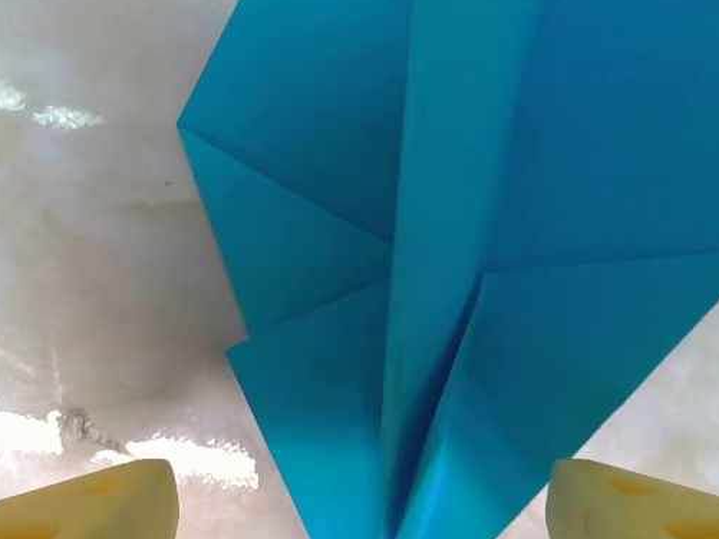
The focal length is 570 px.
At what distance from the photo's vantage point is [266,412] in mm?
117

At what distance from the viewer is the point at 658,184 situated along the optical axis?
0.428 ft

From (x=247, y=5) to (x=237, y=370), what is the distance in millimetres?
69

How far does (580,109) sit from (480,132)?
26 millimetres

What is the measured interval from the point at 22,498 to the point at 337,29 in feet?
0.300

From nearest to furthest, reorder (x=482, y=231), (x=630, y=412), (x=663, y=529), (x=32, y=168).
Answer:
(x=663, y=529)
(x=32, y=168)
(x=482, y=231)
(x=630, y=412)

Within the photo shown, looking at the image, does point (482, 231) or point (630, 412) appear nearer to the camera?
point (482, 231)

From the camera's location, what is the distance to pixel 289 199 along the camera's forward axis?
11.0 cm

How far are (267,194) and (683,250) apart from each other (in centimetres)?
10.0

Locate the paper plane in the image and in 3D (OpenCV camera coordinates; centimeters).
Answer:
[475, 210], at (2.5, -1.3, 12.0)

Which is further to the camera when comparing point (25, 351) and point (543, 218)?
point (543, 218)

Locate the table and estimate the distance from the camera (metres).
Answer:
(30, 281), 0.102 metres

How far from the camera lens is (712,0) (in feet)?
0.407

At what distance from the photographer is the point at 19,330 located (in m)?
0.104

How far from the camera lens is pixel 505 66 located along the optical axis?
11.5 centimetres

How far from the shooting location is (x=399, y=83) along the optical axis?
0.110 m

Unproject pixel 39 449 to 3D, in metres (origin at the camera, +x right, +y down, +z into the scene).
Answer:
(-0.063, 0.035, 0.110)

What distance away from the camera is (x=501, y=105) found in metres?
0.117

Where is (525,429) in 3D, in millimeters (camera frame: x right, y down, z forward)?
(38, 37, 129)
